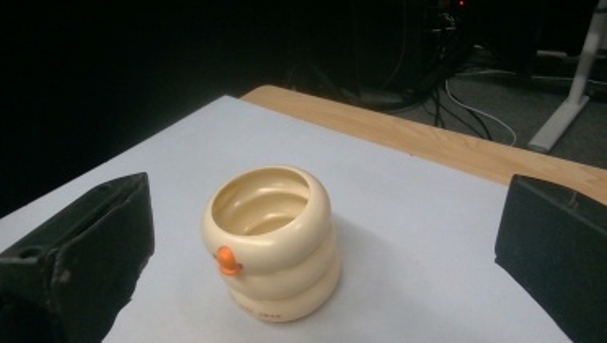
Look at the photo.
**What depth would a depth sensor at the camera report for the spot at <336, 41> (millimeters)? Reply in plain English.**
About 1646mm.

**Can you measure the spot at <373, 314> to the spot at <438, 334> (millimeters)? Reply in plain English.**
~49mm

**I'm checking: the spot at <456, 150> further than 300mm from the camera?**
Yes

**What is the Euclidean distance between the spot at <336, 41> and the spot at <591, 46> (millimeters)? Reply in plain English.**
Roughly 965mm in a straight line.

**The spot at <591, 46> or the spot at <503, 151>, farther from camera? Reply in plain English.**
The spot at <591, 46> is further.

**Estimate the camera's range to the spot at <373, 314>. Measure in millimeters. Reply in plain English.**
About 289mm.

